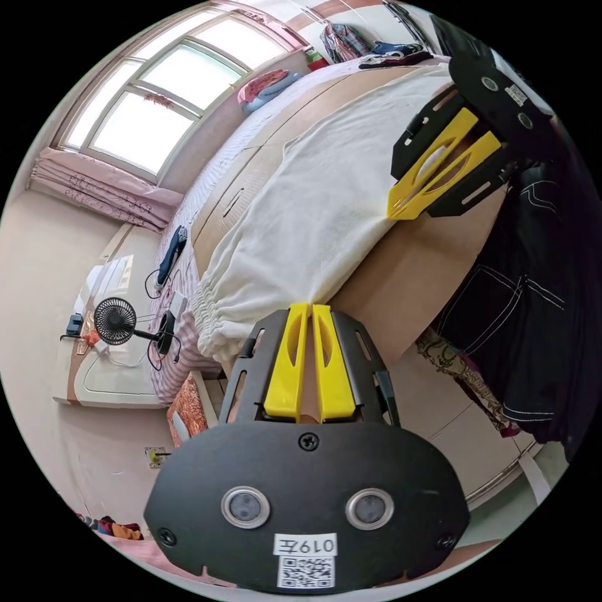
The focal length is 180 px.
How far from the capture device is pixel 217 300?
0.389 m

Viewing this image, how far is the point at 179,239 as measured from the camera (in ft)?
3.655

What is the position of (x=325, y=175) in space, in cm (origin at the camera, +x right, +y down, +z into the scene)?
(4.9, -28.3, 32.6)

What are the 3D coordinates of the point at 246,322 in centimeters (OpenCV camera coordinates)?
(-11.3, 3.4, 34.0)

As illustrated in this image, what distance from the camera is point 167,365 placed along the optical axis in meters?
0.797

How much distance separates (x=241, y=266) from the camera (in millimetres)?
370

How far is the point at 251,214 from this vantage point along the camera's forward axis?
0.430 metres

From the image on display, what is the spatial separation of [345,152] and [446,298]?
0.373 meters

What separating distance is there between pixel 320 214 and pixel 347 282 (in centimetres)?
14.4

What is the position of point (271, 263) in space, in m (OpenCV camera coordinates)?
(-0.062, -0.082, 0.345)

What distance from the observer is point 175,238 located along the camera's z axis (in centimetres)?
118.0

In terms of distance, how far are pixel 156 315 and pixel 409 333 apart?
1.539 meters

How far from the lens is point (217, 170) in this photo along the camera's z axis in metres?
1.318

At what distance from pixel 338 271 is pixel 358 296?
0.048 metres

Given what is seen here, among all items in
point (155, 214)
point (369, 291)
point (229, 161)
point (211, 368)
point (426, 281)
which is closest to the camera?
point (426, 281)

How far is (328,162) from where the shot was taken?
1.088 ft

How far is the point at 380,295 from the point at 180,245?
4.804 ft

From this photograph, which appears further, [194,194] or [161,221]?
[161,221]

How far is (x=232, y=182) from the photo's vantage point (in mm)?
739

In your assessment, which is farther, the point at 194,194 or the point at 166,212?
the point at 166,212

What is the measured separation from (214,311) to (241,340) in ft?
0.348

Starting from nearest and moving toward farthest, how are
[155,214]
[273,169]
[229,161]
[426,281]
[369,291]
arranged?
1. [426,281]
2. [369,291]
3. [273,169]
4. [229,161]
5. [155,214]

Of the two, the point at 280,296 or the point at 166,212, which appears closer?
the point at 280,296
